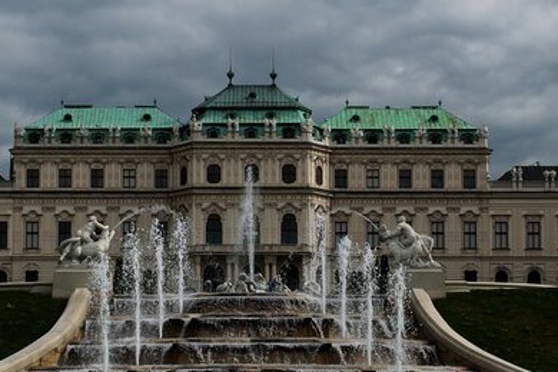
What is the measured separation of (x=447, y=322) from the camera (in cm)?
5363

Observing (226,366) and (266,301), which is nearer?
(226,366)

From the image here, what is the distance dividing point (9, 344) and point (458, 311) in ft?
57.5

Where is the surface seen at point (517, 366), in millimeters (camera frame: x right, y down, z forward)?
(7610, 5783, 45629)

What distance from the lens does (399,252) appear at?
191 ft

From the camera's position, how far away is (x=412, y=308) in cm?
5542

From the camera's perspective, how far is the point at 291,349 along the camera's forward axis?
1855 inches

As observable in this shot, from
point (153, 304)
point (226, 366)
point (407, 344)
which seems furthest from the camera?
point (153, 304)

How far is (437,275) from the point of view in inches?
2278

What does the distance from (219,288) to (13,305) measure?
14275 mm

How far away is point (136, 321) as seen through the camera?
5165 cm

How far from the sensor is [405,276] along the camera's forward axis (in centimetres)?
5759

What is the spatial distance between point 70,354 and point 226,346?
238 inches

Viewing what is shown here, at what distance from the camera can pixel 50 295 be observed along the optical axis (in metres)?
58.9

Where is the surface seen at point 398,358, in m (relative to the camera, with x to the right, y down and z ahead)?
(3.83, 5.52, 45.68)

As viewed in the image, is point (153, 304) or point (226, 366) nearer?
point (226, 366)

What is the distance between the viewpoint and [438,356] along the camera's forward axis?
4978 cm

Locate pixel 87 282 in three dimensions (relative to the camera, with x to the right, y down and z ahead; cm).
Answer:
(-772, 390, 5730)

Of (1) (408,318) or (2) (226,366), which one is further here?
(1) (408,318)

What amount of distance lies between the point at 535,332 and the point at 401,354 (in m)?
5.86

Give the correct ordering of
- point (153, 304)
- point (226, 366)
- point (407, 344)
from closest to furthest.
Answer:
point (226, 366) → point (407, 344) → point (153, 304)

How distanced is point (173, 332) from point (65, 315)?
13.5 ft

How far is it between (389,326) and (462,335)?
359cm
